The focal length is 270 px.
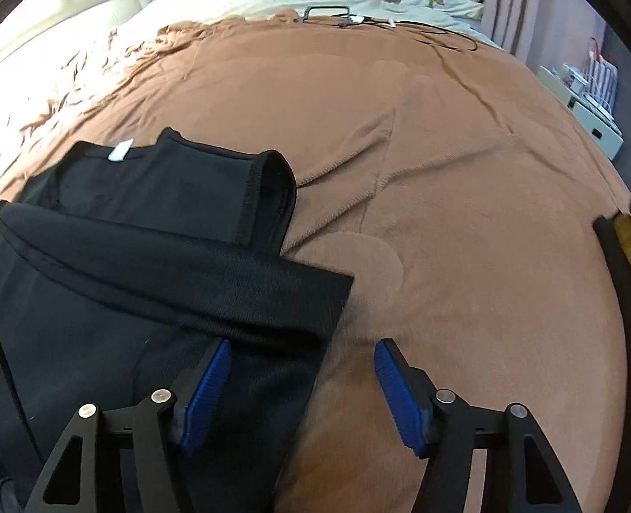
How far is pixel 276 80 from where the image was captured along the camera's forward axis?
0.995ft

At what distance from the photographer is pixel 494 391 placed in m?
0.13

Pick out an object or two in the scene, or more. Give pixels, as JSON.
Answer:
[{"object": "black clothes hanger", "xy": [328, 10]}, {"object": "label", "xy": [122, 150]}]

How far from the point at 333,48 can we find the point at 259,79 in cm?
14.6

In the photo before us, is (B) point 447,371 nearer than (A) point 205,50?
Yes

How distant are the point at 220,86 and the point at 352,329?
34.4cm

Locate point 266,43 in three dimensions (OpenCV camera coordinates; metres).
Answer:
(-0.080, -0.373, 0.382)

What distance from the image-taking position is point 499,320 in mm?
149

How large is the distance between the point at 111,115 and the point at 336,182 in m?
0.42

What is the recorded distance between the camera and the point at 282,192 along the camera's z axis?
0.19 m

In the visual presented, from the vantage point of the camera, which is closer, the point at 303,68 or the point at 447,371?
the point at 447,371

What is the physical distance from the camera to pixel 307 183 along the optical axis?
213 mm

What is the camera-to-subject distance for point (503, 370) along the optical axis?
0.13 meters

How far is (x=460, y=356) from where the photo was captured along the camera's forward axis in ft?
0.46

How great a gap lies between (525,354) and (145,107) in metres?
0.51

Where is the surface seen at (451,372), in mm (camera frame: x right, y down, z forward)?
(77, 64, 136)

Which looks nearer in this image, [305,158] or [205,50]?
[305,158]

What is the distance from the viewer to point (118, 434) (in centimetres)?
5.6
